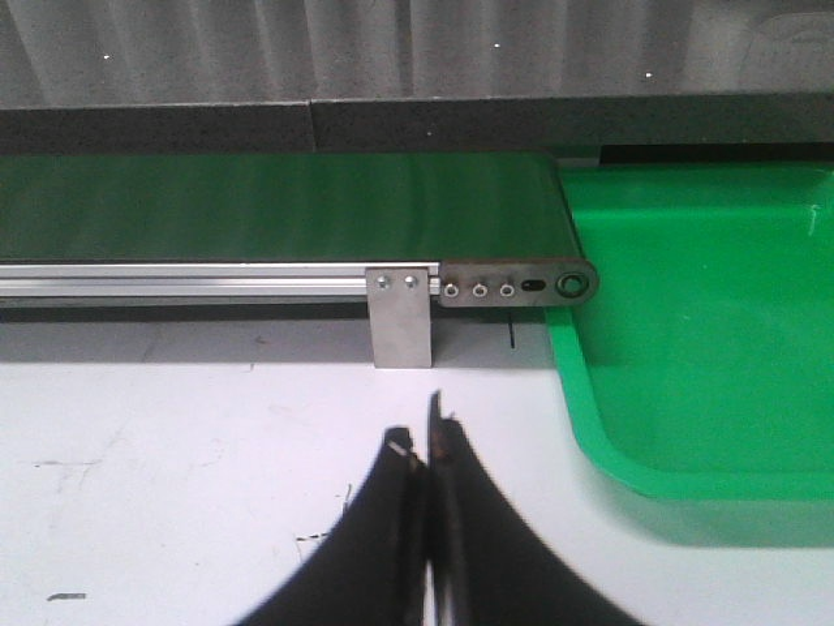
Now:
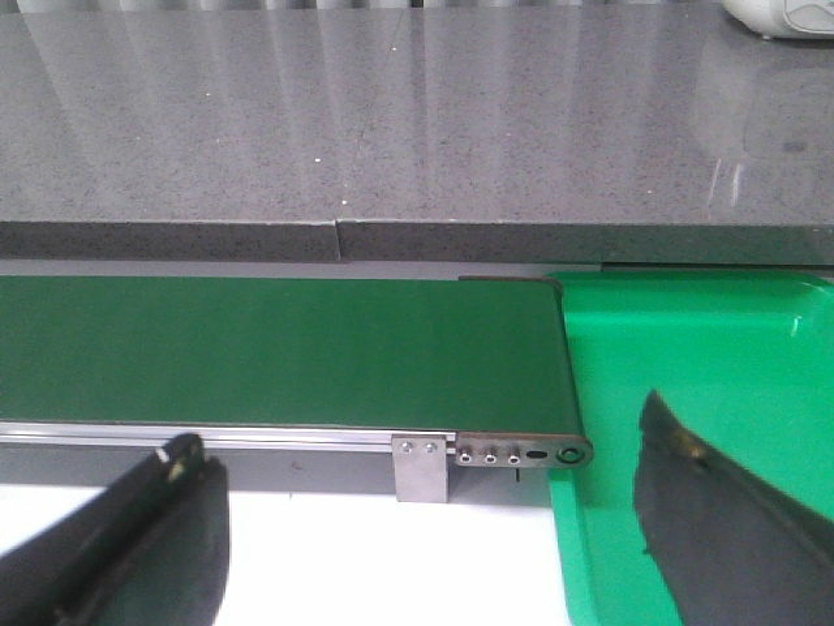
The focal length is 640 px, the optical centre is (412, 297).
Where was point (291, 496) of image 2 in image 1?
[252, 367]
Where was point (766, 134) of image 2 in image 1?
[767, 39]
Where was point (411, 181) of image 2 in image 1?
[393, 75]
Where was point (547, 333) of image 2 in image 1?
[543, 187]
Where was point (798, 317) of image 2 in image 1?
[817, 207]
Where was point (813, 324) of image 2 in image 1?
[832, 212]
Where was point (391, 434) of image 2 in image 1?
[365, 267]
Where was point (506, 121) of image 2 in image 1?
[494, 38]
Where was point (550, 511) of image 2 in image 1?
[552, 370]
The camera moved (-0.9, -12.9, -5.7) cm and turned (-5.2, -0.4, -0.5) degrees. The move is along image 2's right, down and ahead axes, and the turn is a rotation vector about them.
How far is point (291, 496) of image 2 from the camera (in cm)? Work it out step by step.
Same point in image 1: (252, 367)
Lens distortion: small
Without the rotation = (252, 367) rotated by (5.2, 0.4, 0.5) degrees = (257, 307)
Disparity in y = 307 − 496 = -189 px
Pixels from centre = 307 − 297 = 10 px
Depth = (focal length × move down − pixels from centre × move ahead) ÷ disparity = (640 × (-12.9) − 10 × (-5.7)) ÷ (-189) = (-8256 − (-57)) ÷ (-189) = -8199 ÷ (-189) = 43.4 cm
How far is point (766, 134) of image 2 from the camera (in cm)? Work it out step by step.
Same point in image 1: (767, 39)
Lens distortion: small
Without the rotation = (767, 39) rotated by (5.2, 0.4, 0.5) degrees = (791, -29)
Disparity in y = -29 − 134 = -163 px
Pixels from centre = -29 − 297 = -326 px
Depth = (focal length × move down − pixels from centre × move ahead) ÷ disparity = (640 × (-12.9) − (-326) × (-5.7)) ÷ (-163) = (-8256 − 1858.2) ÷ (-163) = -10114.2 ÷ (-163) = 62.1 cm
